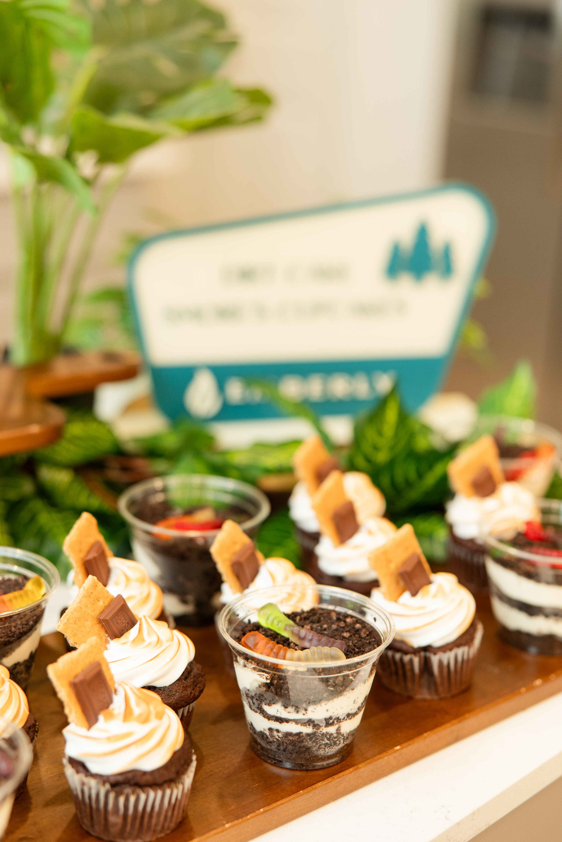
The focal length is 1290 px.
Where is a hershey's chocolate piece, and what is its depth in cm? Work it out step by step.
Position in the image: (92, 691)
Opposite edges: (92, 661), (94, 724)
Apparent size = √((94 - 92)² + (724 - 661)²) = 63 px
True size ≈ 3.0 cm
Depth = focal length · true size / apparent size = 1290 · 3.0 / 63 = 61.4 cm
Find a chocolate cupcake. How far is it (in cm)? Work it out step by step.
Position in the image: (425, 623)
Opposite edges: (399, 529), (445, 697)
Apparent size = √((445 - 399)² + (697 - 529)²) = 174 px
True size ≈ 10.0 cm
Depth = focal length · true size / apparent size = 1290 · 10.0 / 174 = 74.1 cm
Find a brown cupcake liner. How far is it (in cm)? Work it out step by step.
Position in the image: (430, 670)
Opposite edges: (379, 680), (475, 661)
Apparent size = √((475 - 379)² + (680 - 661)²) = 98 px
True size ≈ 5.6 cm
Depth = focal length · true size / apparent size = 1290 · 5.6 / 98 = 73.7 cm
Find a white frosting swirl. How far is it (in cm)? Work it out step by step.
Position in the image: (127, 734)
Opposite edges: (66, 753), (178, 719)
Apparent size = √((178 - 66)² + (753 - 719)²) = 117 px
True size ≈ 5.5 cm
Depth = focal length · true size / apparent size = 1290 · 5.5 / 117 = 60.6 cm
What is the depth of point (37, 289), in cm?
99.3
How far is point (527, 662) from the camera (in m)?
0.791
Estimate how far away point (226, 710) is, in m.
0.725
